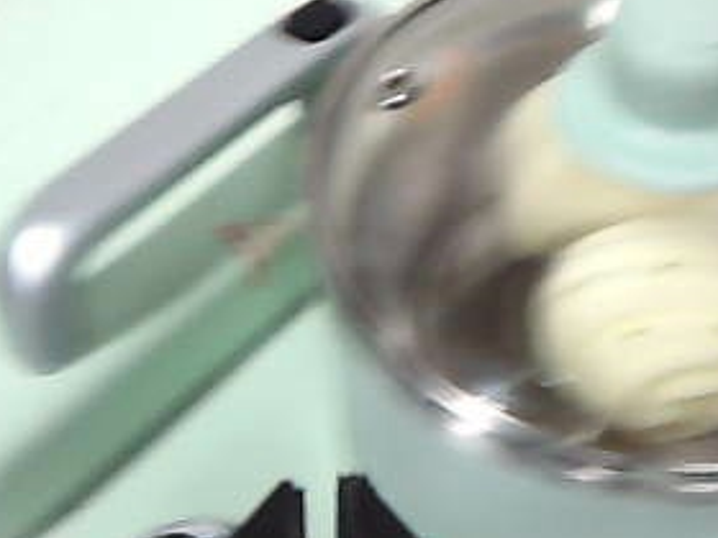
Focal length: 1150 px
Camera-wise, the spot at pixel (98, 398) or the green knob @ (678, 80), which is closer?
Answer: I'd say the green knob @ (678, 80).
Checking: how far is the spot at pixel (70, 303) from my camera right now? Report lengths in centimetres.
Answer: Looks like 28.9 centimetres.
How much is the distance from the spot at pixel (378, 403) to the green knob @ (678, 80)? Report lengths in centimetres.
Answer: Just about 9.2 centimetres.
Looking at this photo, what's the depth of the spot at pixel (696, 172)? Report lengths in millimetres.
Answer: Maybe 232 millimetres.
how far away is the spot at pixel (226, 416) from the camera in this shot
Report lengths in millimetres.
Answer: Roughly 324 millimetres.
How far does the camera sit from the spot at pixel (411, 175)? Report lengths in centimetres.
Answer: About 29.5 centimetres.
